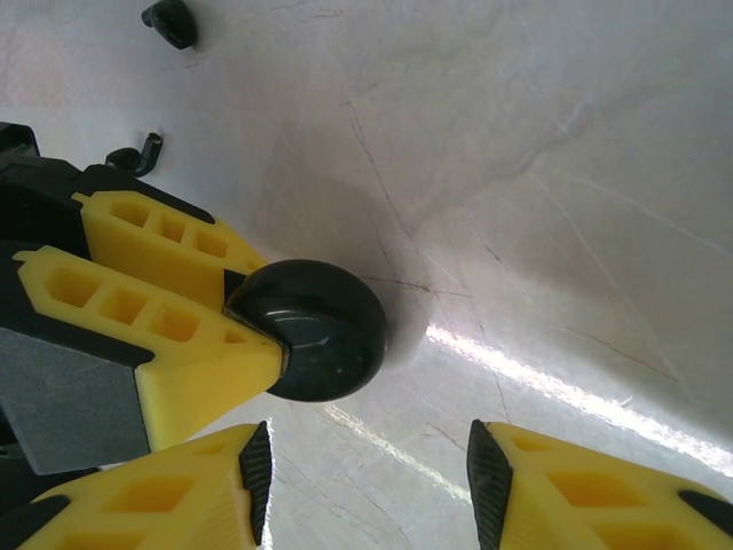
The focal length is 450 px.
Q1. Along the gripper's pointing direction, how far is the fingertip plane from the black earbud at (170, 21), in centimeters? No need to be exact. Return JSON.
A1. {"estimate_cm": 11}

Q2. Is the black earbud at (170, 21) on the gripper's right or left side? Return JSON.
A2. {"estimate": "left"}

